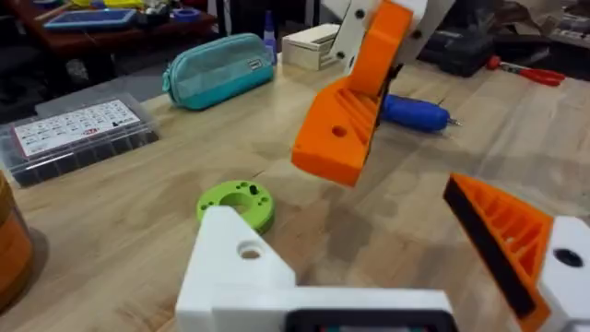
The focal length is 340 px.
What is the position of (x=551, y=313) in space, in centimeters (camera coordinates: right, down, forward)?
(7.6, 4.2, 9.9)

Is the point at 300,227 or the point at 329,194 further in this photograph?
the point at 329,194

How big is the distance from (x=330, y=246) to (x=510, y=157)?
0.338 m

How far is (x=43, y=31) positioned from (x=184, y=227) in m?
1.381

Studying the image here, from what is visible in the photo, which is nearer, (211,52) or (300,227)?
(300,227)

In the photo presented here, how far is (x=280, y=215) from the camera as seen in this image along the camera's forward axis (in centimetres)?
40.3

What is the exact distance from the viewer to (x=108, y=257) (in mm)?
349

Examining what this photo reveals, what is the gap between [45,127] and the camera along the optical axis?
48.6 centimetres

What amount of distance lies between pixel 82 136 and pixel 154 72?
4.135 feet

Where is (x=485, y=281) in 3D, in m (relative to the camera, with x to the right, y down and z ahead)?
(0.193, 0.112, 0.335)

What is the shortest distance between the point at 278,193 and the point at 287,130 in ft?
0.518

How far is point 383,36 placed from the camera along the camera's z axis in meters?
0.189

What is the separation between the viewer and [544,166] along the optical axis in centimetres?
49.0

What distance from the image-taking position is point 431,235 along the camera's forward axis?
38.1 centimetres

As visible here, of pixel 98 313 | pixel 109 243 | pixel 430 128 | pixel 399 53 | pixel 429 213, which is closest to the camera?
pixel 399 53

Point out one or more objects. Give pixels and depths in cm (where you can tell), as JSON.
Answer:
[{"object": "bare white block", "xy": [238, 270]}, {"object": "teal pouch", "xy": [218, 67], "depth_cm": 62.7}, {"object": "bright green ring", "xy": [236, 202]}]

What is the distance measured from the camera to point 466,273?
34.3 centimetres

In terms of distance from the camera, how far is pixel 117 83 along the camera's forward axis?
150.0cm
